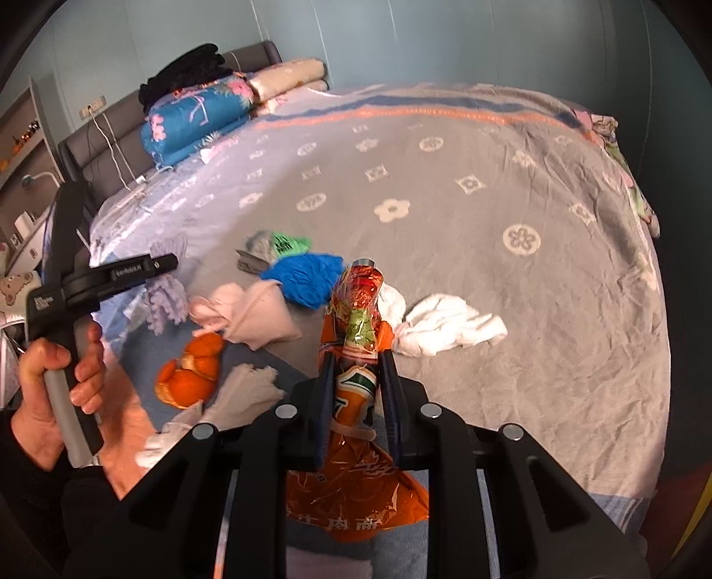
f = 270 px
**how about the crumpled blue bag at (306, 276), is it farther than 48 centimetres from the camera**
No

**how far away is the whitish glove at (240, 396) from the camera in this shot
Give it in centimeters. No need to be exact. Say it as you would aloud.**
Sixteen centimetres

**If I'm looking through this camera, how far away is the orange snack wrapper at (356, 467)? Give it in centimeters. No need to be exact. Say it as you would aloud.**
Nine centimetres

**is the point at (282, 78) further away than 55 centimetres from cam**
Yes

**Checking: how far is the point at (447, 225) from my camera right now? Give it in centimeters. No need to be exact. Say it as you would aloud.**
Twenty-nine centimetres

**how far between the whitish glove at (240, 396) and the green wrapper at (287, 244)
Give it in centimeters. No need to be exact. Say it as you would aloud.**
Eighteen centimetres

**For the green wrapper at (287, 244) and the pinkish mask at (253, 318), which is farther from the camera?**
The green wrapper

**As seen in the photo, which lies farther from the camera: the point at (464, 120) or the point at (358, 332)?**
The point at (464, 120)

